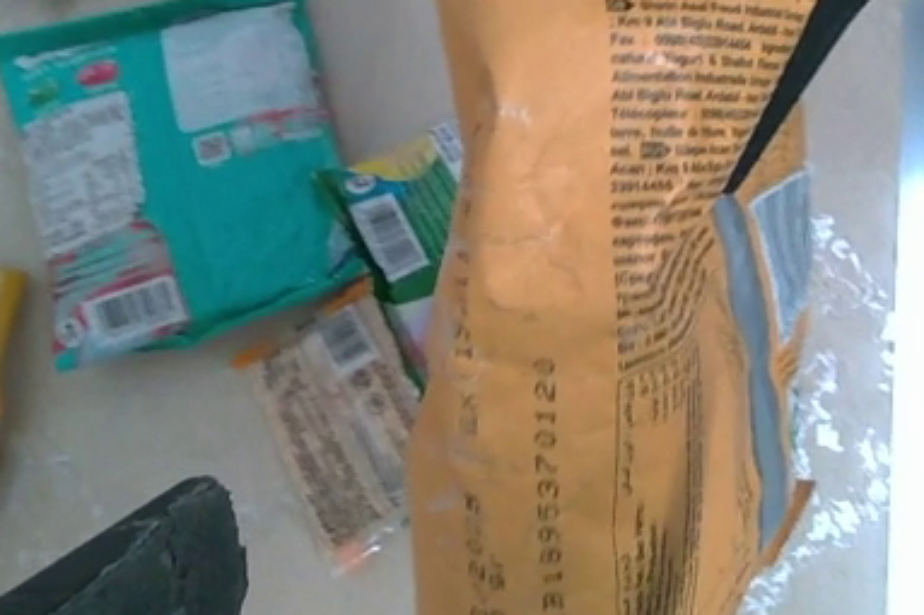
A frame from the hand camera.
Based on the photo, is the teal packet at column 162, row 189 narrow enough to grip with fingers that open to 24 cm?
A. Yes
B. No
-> A
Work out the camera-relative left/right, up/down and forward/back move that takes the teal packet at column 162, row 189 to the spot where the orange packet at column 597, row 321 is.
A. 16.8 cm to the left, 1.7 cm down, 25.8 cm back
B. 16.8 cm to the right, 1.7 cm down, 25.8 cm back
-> B
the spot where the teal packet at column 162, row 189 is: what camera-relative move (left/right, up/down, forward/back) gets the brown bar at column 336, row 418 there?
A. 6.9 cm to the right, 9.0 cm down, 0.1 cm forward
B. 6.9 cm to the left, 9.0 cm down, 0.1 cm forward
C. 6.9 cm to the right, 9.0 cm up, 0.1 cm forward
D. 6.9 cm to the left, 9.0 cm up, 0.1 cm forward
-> D
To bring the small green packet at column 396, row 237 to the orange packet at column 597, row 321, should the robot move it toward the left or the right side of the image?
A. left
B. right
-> B
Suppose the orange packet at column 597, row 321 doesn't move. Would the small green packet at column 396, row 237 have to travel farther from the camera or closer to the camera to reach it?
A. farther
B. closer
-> B
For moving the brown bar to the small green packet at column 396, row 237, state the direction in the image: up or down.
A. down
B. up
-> B
